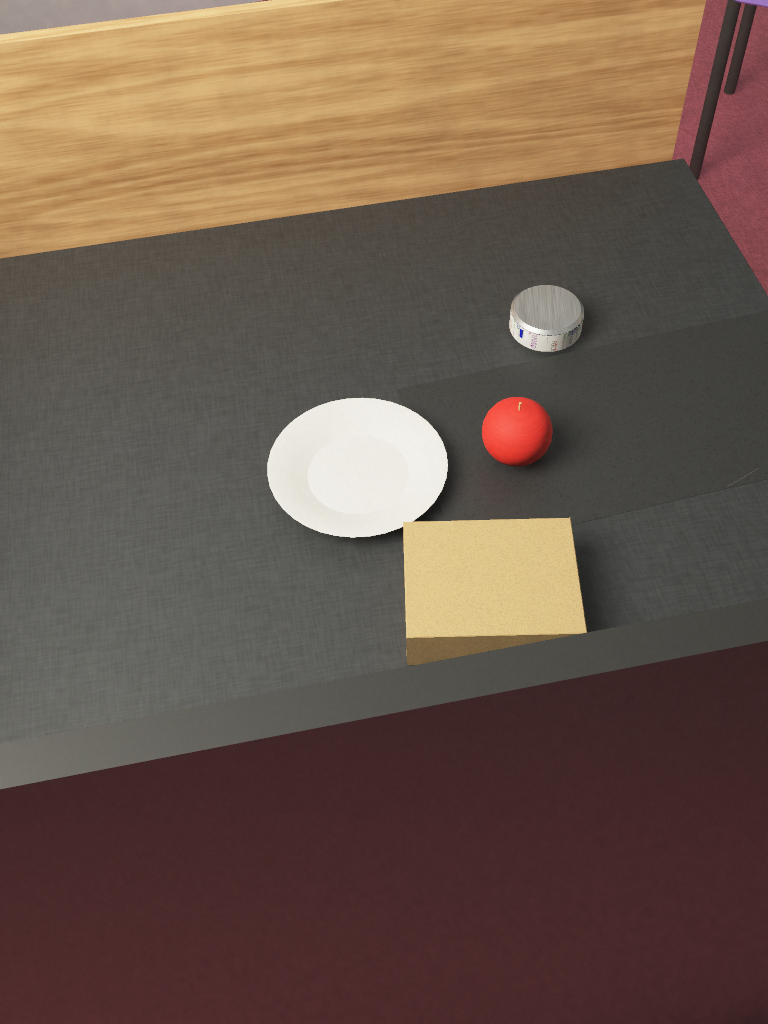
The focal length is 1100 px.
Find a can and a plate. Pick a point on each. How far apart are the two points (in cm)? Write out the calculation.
Can: pixel (546, 318), depth ≈ 126.5 cm
Plate: pixel (357, 467), depth ≈ 117.7 cm
Gap across the image ≈ 27.8 cm
Depth gap = 126.5 - 117.7 = 8.8 cm
Distance = √(gap across the image² + depth gap²) = √(27.8² + 8.8²) = 29.2 cm
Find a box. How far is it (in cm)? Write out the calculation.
Position in the image: (488, 585)
Edges: (405, 593), (579, 584)
Span in the image = √((579 - 405)² + (593 - 584)²) = 174 px
Physical span ≈ 16.2 cm
Depth = focal length × physical span / span in the image = 1100 × 16.2 / 174 = 102.4 cm
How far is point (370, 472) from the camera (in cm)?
117.2
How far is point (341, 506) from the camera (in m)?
1.15
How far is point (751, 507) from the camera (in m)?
1.14
